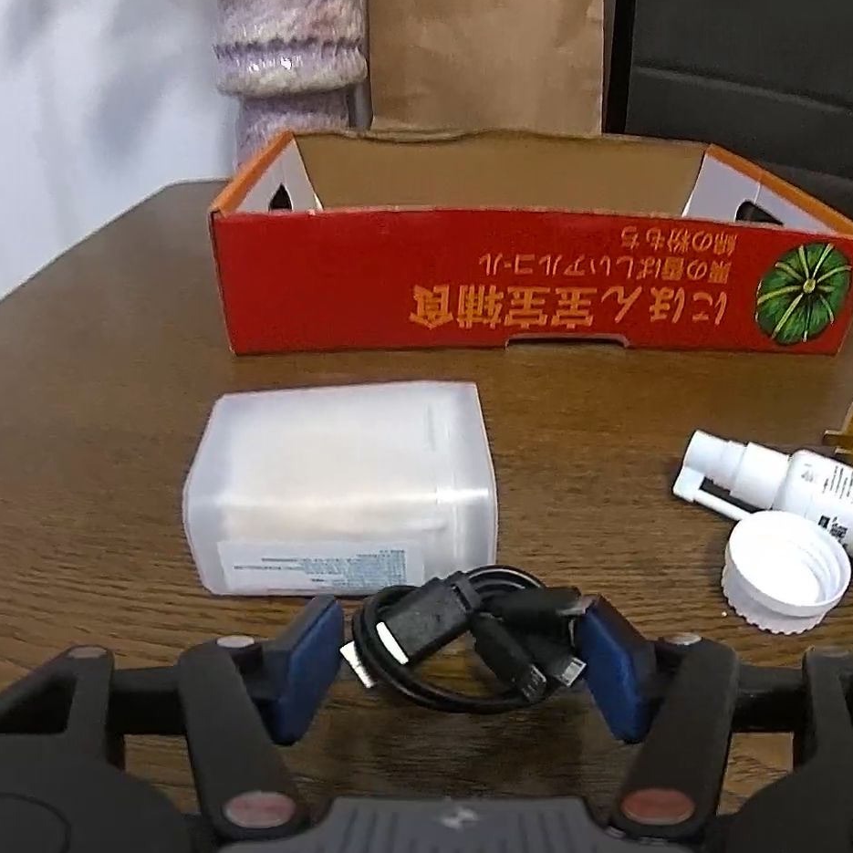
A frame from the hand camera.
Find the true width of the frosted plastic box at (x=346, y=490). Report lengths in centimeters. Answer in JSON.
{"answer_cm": 8.1}

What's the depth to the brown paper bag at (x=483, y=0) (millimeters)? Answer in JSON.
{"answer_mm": 489}

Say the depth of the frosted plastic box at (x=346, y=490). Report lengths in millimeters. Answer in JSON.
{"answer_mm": 169}

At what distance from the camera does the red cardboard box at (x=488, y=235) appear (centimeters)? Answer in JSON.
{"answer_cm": 28.5}

